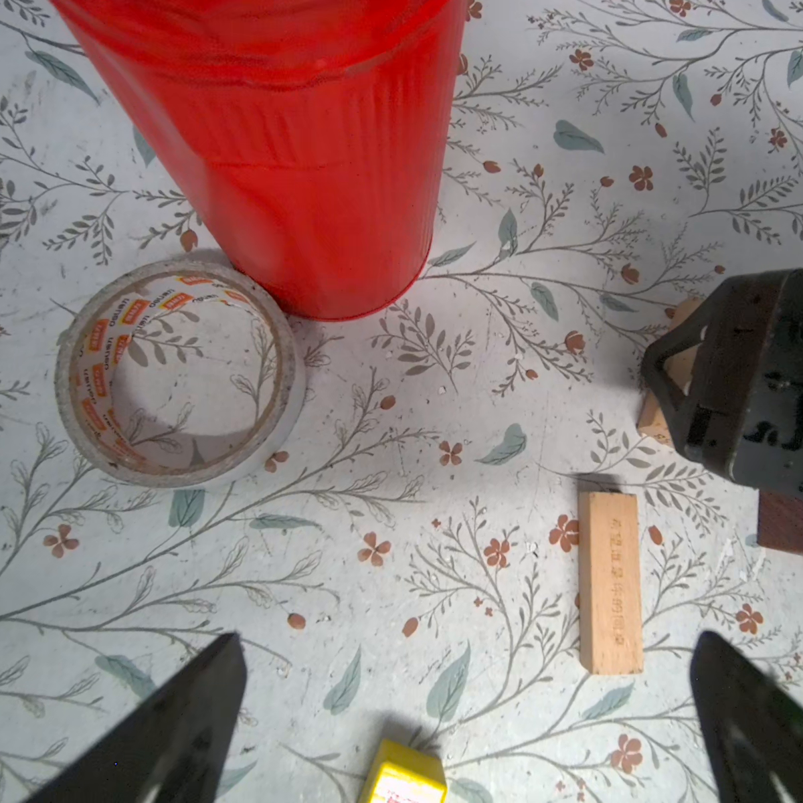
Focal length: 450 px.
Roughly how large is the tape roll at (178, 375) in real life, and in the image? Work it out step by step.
True span ~ 9.0 cm
Opposite edges: (126, 273), (225, 474)
Span in the image = sqrt((225 - 126)**2 + (474 - 273)**2) = 224 px
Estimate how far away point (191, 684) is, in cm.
7.8
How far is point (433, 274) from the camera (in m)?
0.238
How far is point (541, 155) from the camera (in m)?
0.263
